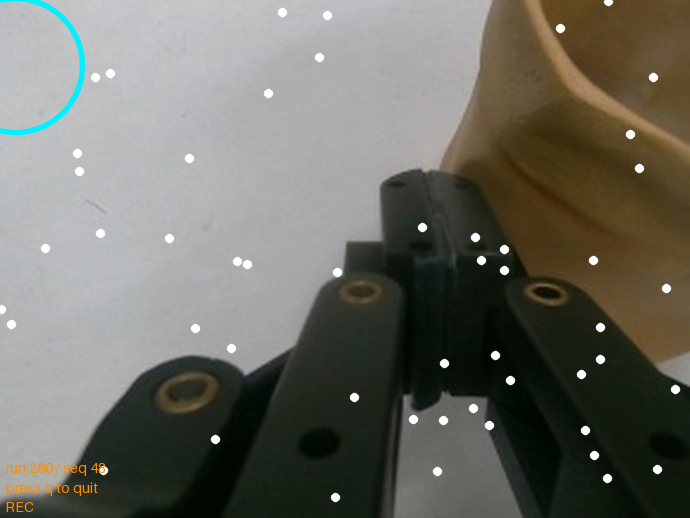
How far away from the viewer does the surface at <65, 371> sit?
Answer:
13 centimetres
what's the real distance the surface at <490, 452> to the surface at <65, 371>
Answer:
10 centimetres
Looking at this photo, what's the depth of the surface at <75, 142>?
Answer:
15 centimetres
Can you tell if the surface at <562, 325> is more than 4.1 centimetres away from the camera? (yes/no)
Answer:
yes
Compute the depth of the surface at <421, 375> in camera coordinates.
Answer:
9 centimetres
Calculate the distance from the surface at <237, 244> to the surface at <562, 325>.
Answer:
9 centimetres
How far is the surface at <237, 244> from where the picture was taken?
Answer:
14 centimetres
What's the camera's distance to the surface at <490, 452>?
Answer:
12 centimetres
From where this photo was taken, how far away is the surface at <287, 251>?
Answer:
14 centimetres
